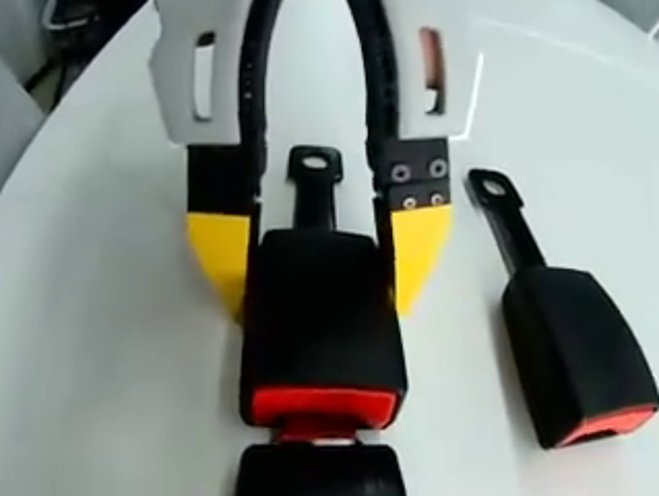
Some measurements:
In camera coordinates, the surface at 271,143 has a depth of 24.3 cm.
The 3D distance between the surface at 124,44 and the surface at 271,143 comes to 22.3 cm.
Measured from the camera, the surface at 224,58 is 11.8 cm away.
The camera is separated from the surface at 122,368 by 14.5 cm.
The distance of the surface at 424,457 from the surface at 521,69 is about 39.1 cm.
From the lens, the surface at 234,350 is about 15.6 cm away.
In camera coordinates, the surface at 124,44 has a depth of 34.0 cm.
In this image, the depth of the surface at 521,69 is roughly 38.5 cm.
